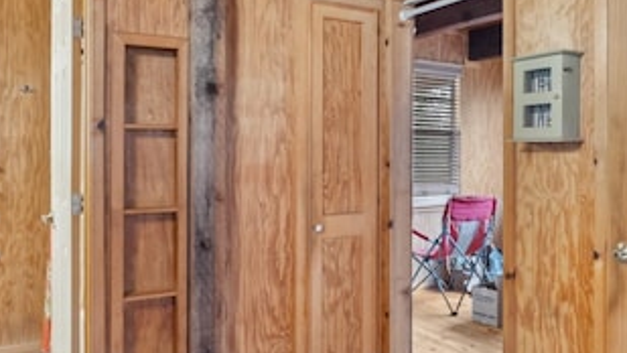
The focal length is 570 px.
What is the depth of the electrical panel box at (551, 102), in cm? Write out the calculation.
Edge pixels: (547, 52), (547, 143)
Physical span ≈ 34.9 cm
Apparent span = 143 - 52 = 91 px
Depth = focal length × physical span / apparent span = 570 × 34.9 / 91 = 218.6 cm
